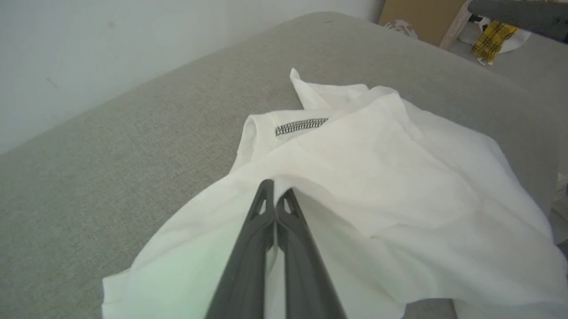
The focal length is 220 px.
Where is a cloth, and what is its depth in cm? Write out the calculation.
Position in the image: (499, 31)
Edge pixels: (483, 31), (502, 46)
Size in the image = sqrt((502 - 483)^2 + (46 - 31)^2) = 24 px
True size: about 10.0 cm
Distance from the camera = focal length * true size / size in the image = 220 * 10.0 / 24 = 91.7 cm
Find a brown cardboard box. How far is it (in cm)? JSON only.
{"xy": [431, 20], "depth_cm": 77.7}
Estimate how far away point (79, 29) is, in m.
0.314
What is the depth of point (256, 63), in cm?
33.7
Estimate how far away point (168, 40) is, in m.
0.410
